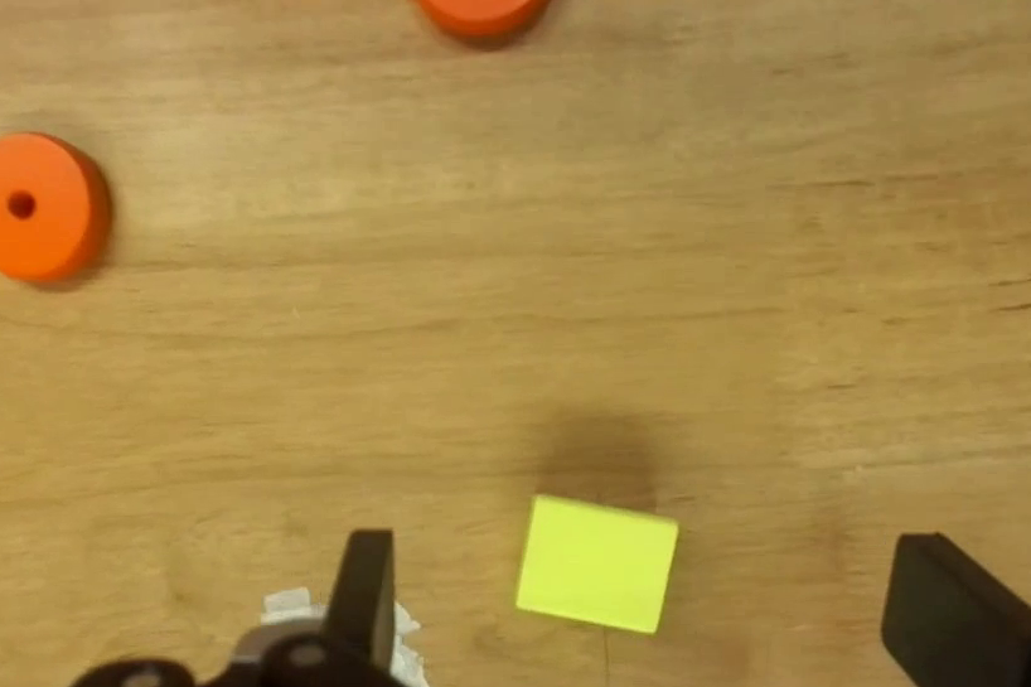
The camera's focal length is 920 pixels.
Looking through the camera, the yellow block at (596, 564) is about 21.8cm away.
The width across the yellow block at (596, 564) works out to 3.5cm.
